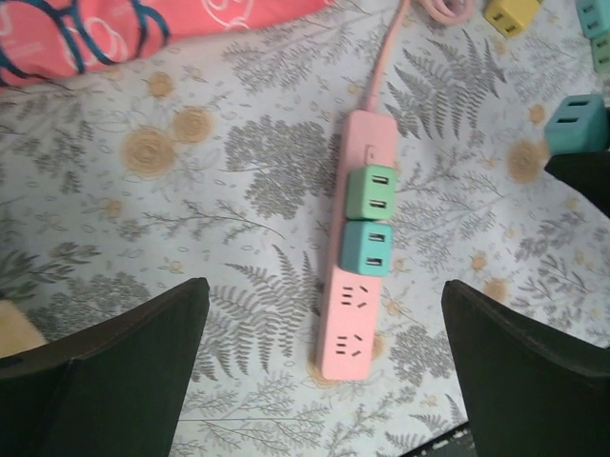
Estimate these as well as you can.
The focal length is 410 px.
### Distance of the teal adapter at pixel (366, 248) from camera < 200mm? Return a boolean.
false

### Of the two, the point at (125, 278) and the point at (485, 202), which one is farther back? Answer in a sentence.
Between the point at (485, 202) and the point at (125, 278), the one that lies farther from the camera is the point at (485, 202).

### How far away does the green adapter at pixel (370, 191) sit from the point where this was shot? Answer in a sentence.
Relative to the camera, the green adapter at pixel (370, 191) sits at a depth of 300mm.

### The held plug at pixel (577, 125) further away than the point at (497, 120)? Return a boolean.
false

